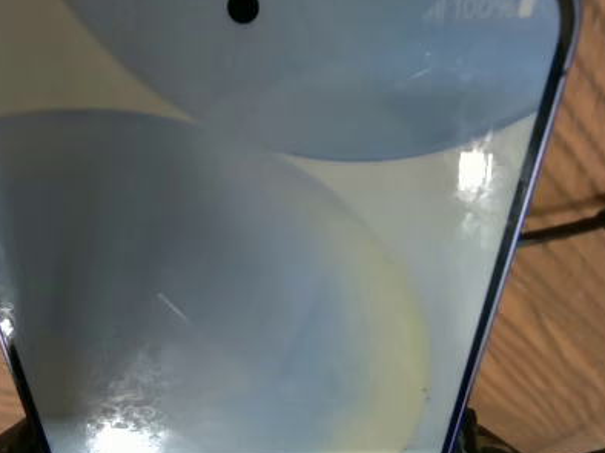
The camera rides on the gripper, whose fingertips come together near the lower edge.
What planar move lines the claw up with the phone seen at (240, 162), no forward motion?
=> left 0.002 meters and up 0.057 meters
